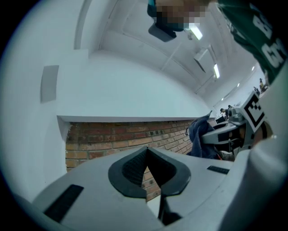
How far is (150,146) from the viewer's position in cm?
59.0

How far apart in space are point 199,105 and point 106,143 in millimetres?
2611

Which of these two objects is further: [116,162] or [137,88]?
[137,88]

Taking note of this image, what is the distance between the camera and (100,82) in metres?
0.500

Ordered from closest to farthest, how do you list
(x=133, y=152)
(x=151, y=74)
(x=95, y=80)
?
(x=133, y=152), (x=95, y=80), (x=151, y=74)

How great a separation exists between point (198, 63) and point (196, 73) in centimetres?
58.8

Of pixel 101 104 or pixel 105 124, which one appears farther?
pixel 105 124

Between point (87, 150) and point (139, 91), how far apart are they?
2.215 ft

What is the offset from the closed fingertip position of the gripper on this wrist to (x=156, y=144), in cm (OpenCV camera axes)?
(10.4, 23.4, 52.2)

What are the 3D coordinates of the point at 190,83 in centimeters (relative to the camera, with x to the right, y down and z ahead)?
(213.1, -152.9, 273.3)

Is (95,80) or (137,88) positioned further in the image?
(137,88)

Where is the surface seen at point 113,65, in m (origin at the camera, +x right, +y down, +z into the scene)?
(-0.437, -0.673, 0.752)

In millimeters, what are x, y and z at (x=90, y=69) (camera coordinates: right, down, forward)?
(-575, -483, 526)

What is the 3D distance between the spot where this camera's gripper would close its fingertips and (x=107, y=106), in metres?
0.428

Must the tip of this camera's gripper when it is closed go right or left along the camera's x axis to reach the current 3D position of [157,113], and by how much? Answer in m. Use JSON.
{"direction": "right", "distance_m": 0.108}

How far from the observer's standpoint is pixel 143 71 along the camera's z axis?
3.417 ft

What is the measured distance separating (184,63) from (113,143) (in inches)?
117.38

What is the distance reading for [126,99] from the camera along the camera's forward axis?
540mm

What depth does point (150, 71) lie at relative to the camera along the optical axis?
49.32 inches

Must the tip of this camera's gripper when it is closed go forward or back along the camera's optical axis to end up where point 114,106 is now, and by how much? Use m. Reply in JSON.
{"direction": "forward", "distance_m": 0.342}

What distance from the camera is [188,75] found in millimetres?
2331

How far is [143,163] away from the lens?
95 mm

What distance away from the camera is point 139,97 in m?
0.621

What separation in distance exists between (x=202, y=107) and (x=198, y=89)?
69.84 inches

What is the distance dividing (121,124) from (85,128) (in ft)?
0.974

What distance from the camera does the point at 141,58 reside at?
152.4 cm

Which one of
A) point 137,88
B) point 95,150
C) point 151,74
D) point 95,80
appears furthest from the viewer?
point 151,74
